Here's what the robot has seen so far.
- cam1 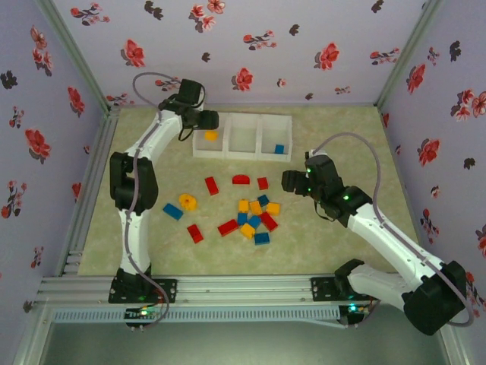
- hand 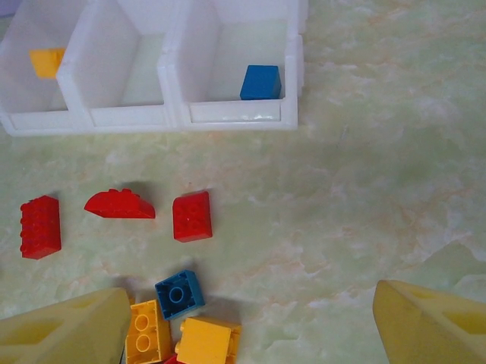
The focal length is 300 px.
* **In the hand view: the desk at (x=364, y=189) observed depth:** 27 cm
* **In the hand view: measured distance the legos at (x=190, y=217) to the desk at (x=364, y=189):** 16 cm
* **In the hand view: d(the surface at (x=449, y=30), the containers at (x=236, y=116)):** 24 cm
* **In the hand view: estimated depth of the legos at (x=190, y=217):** 28 cm
